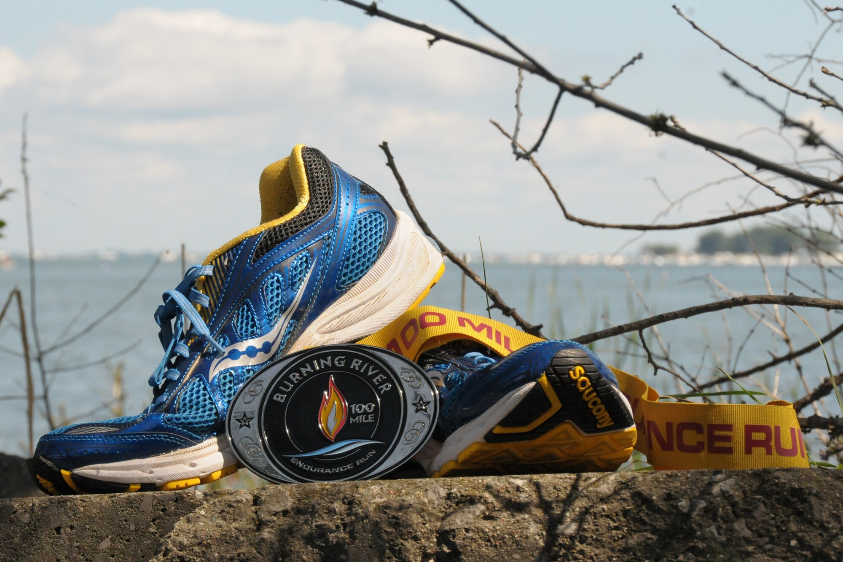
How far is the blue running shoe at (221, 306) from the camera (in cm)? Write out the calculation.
Opposite edges: (328, 157), (49, 494)
Actual span parallel to the image plane ≈ 22.1 cm
Span in the image = √((328 − 49)² + (494 − 157)²) = 438 px
Focal length ≈ 2310 px
Distance = focal length × actual span ÷ span in the image = 2310 × 22.1 ÷ 438 = 116.6 cm
